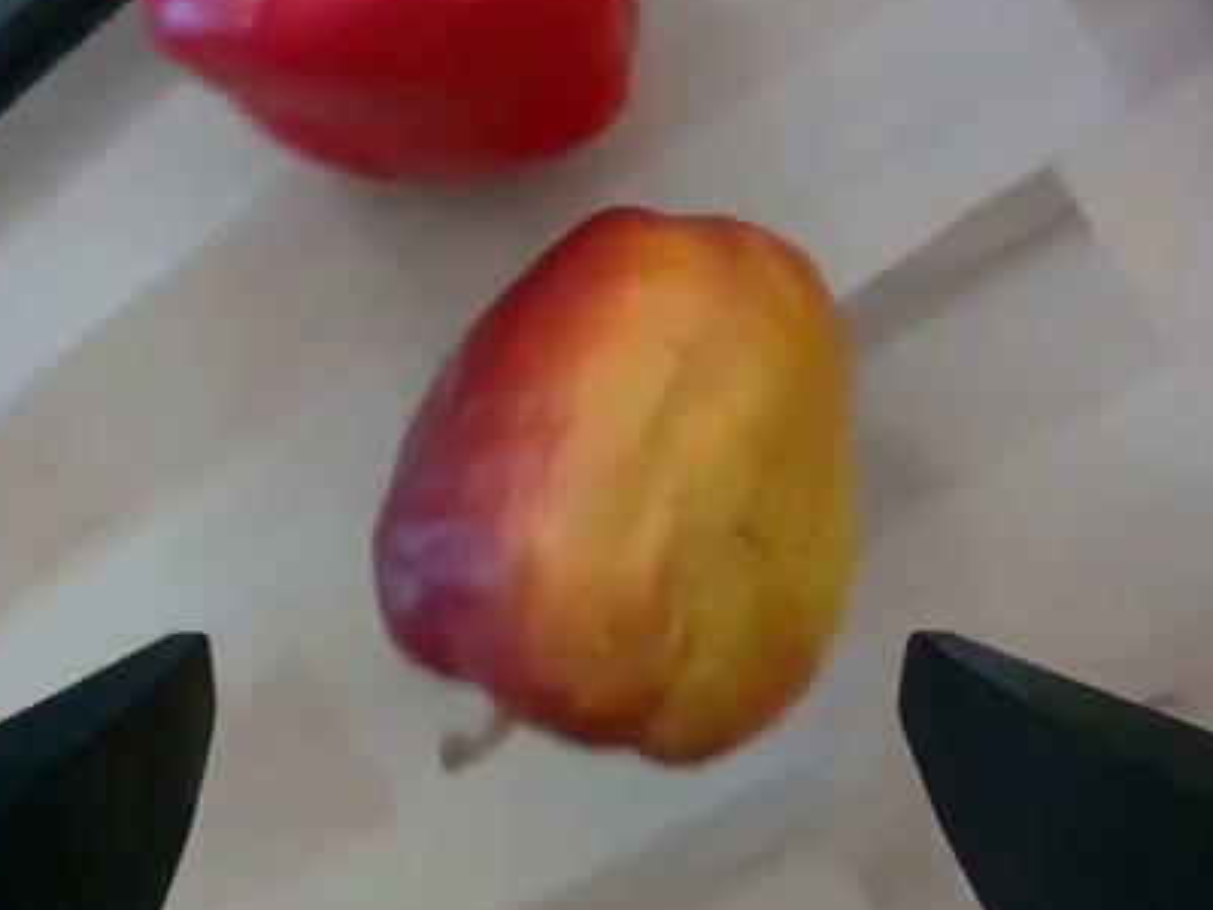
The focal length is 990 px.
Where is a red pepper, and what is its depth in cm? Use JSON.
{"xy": [423, 80], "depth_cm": 15.2}
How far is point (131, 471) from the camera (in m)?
0.231
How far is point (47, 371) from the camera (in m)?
0.232
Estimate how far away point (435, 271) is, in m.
0.210
